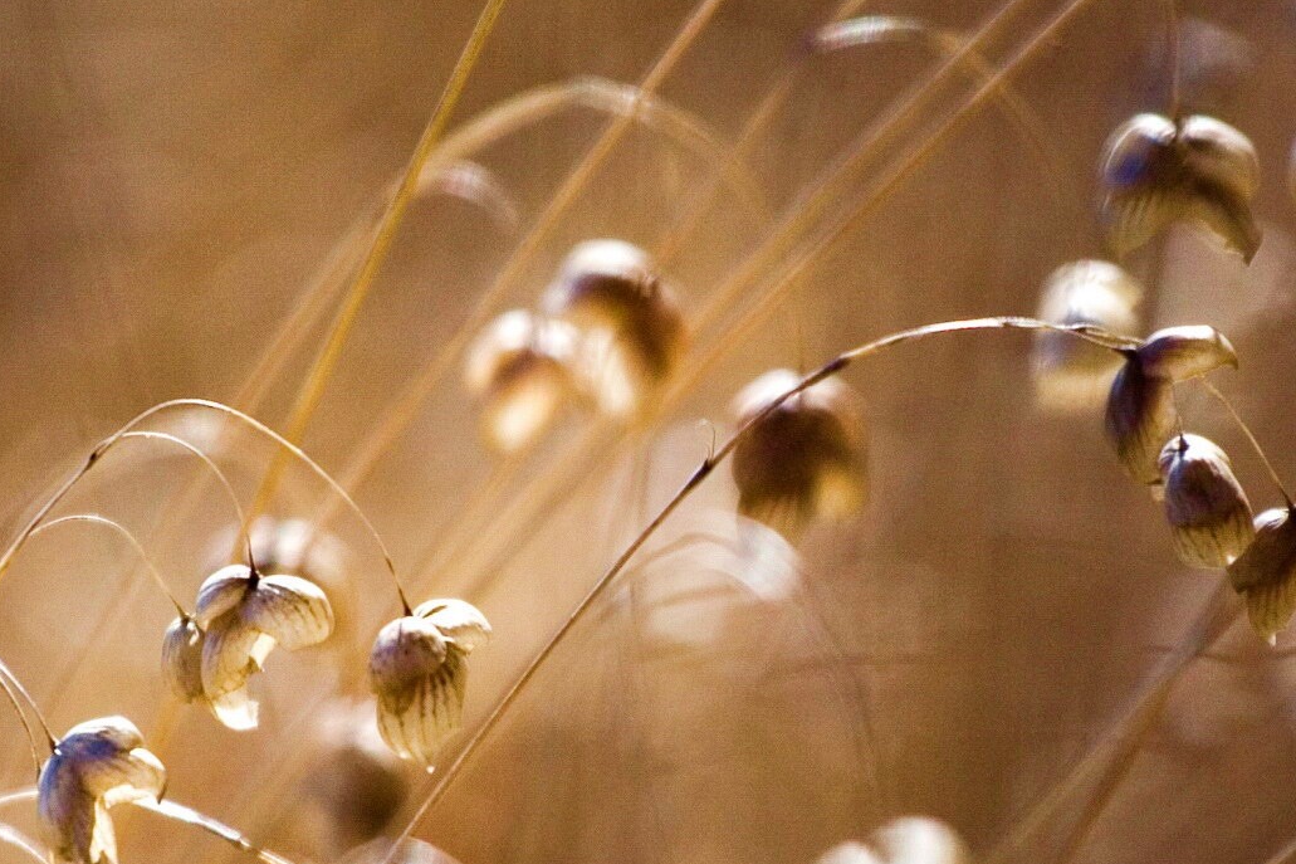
- the dried grass seed head at column 1179, row 182 z distance from camera: 16 cm
- the dried grass seed head at column 1179, row 182 len: 1 cm
